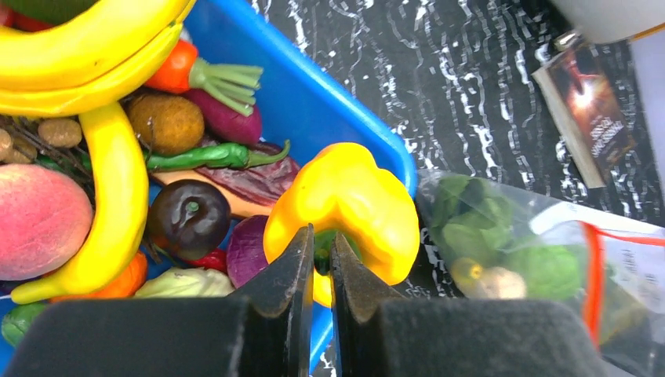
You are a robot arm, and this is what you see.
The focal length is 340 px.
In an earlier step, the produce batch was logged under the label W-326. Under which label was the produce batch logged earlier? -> The produce batch was logged under the label W-326.
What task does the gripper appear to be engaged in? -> Handling produce at a container
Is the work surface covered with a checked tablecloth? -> No, it is not.
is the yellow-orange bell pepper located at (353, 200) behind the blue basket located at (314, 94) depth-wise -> No.
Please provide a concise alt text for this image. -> A dark gripper is positioned over a yellow bell pepper in a blue container of assorted fruit and vegetables.
